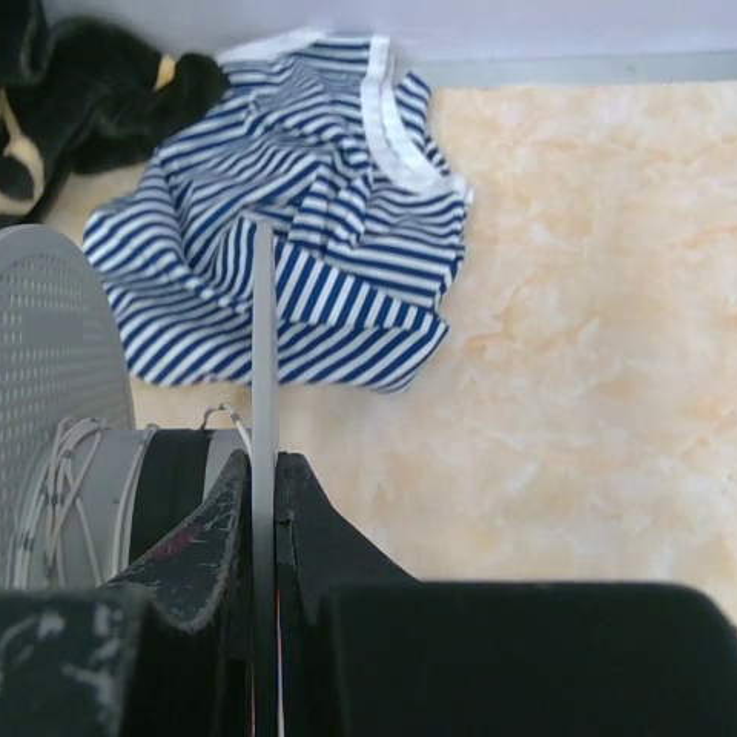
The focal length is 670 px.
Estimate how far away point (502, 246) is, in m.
0.406
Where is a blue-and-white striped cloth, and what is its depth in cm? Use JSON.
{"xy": [312, 157], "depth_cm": 38.1}
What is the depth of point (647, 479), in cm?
36.2
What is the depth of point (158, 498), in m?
0.169
